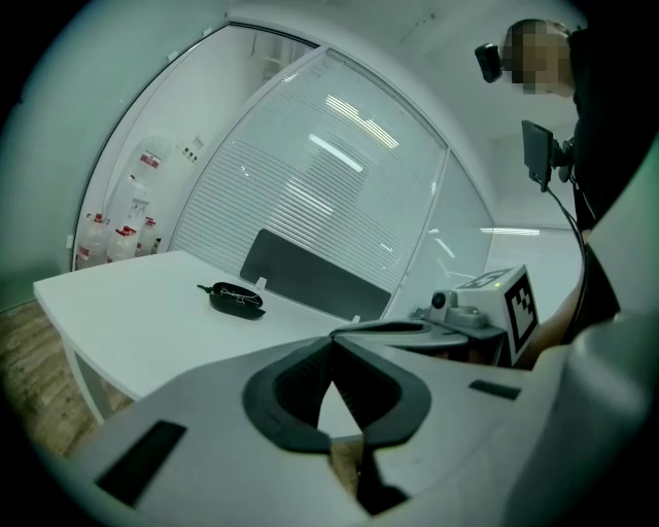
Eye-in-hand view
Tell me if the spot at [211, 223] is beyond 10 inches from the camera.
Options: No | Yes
Yes
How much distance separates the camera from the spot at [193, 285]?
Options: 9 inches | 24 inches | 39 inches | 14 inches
14 inches
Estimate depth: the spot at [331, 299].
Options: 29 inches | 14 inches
29 inches
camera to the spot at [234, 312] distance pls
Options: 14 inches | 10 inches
14 inches
